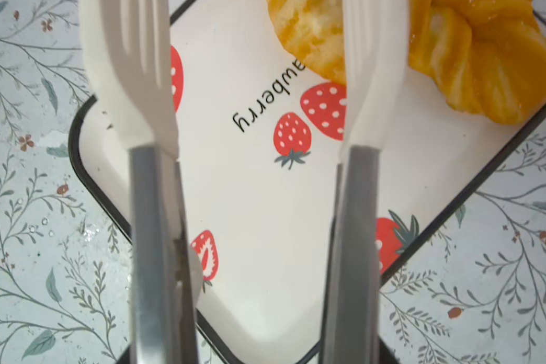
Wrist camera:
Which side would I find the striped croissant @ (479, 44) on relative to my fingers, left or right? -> right
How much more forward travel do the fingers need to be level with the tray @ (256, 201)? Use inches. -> Still 7.1 in.
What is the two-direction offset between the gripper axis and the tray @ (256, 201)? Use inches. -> You'd move 0.1 in left and 3.5 in down.
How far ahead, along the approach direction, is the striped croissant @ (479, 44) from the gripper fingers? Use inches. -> 7.8 in from the fingertips.
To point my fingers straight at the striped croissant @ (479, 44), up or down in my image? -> Up, in its own frame.
